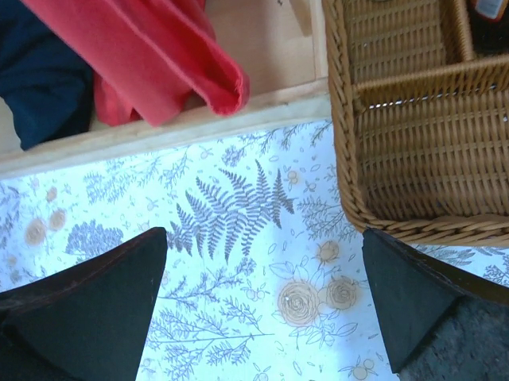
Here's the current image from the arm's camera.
<question>How far are the tips of the gripper jaws from the wooden tray @ [270, 32]? Tell me briefly.</question>
<answer>Looks like 30.4 cm.</answer>
<question>How far away is the basket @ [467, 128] from the hand's fingertips? Tell me briefly.</question>
<answer>About 23.9 cm.</answer>
<question>Sideways distance, fingertips to the dark black-capped bottle? Tell me briefly.</question>
<answer>It's 18.1 cm to the right.</answer>
<question>find the forward offset of the dark black-capped bottle from the fingertips along the tool axis
Tell me briefly.</question>
<answer>Roughly 18.4 cm ahead of the tips.</answer>
